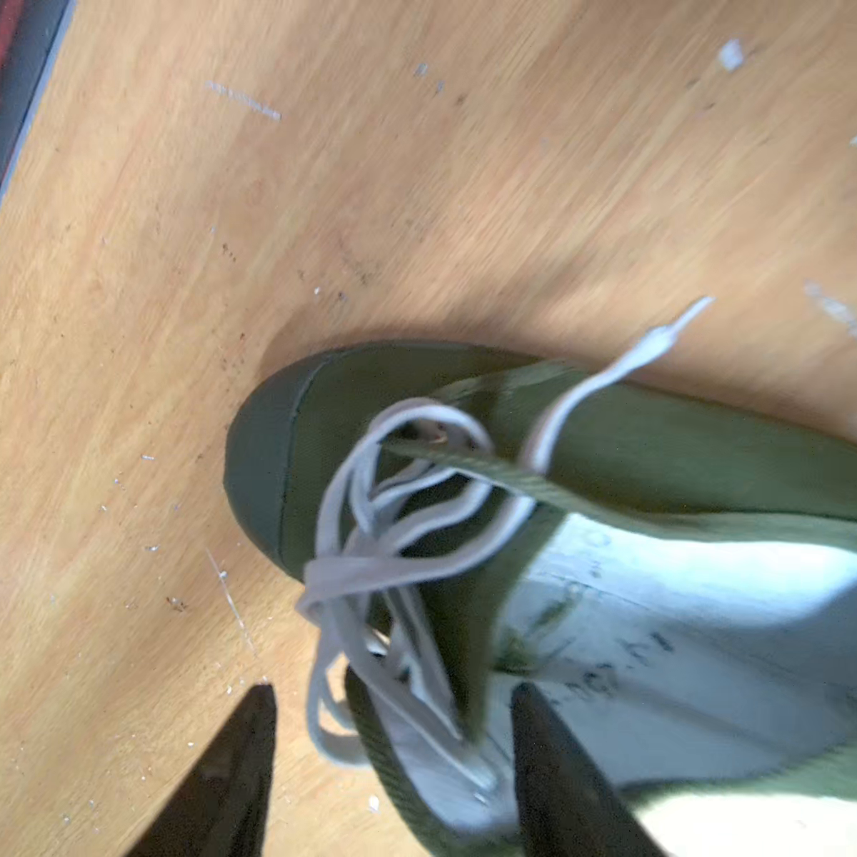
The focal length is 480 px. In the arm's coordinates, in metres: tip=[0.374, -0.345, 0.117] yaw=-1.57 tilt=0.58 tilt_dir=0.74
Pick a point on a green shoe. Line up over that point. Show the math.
Green shoe: pixel (768, 608)
Going straight down, the gripper lands at: (484, 556)
Offset right in the picture: about 0.088 m
Offset up in the picture: about -0.002 m
Picture right, in the arm's axes = (cos(yaw), sin(yaw)) = (cos(-1.57), sin(-1.57)) = (0.001, -1.000)
Picture up, in the arm's axes = (-sin(yaw), cos(yaw)) = (1.000, 0.001)
Move = offset right * picture right + offset up * picture up = 0.088 * (0.001, -1.000) + (-0.002) * (1.000, 0.001) = (-0.002, -0.088) m
Goal = tip + move = (0.374, -0.345) + (-0.002, -0.088) = (0.372, -0.433) m
Distance to move = sqrt((-0.002)^2 + (-0.088)^2) = 0.088 m
Lined up before moving (within 0.02 m)? 0.088 >= 0.02, so no
